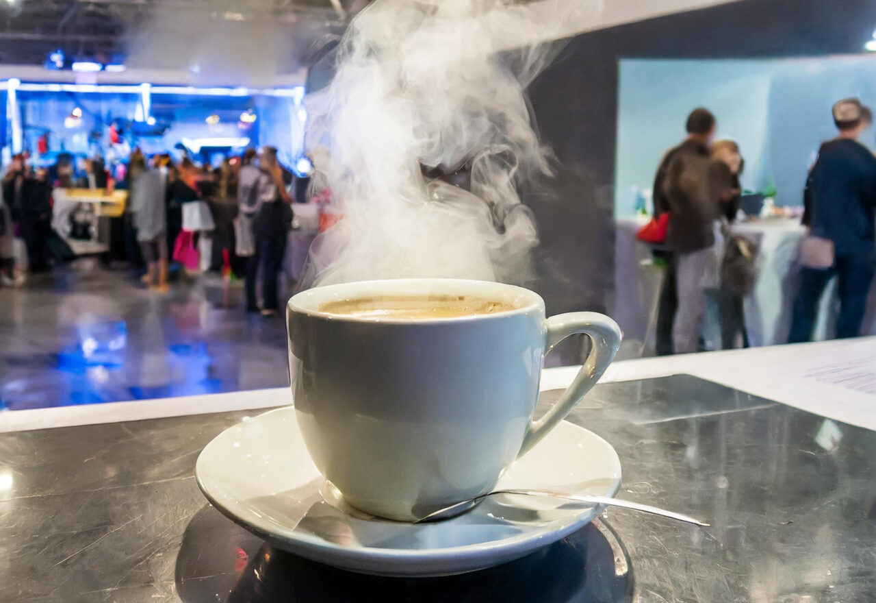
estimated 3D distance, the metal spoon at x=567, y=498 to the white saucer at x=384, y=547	6.5 centimetres
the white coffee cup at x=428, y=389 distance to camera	31.1 centimetres
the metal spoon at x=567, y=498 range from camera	31.8 centimetres
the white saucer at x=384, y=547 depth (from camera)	30.1 centimetres
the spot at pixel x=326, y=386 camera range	32.2 centimetres
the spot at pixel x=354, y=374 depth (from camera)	31.5 centimetres
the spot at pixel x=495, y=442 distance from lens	32.7 centimetres
